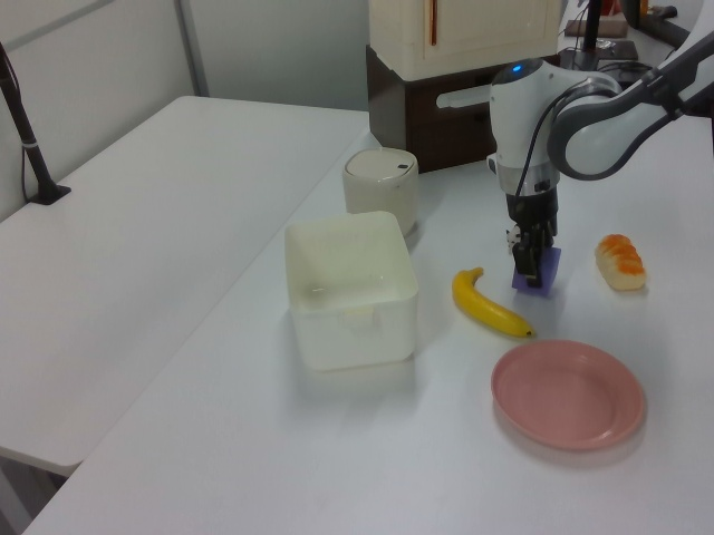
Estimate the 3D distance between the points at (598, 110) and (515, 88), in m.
0.121
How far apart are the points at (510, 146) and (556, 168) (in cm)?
8.1
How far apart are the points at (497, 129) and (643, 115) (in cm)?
20.1
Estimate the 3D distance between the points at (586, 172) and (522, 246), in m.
0.196
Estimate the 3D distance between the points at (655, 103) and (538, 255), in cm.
31.6
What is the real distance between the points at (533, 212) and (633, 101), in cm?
24.0
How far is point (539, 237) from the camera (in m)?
1.043
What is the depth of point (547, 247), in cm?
111.0
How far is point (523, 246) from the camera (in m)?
1.019
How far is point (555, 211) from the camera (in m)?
1.016
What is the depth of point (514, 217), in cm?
102.8
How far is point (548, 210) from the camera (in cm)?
100.4
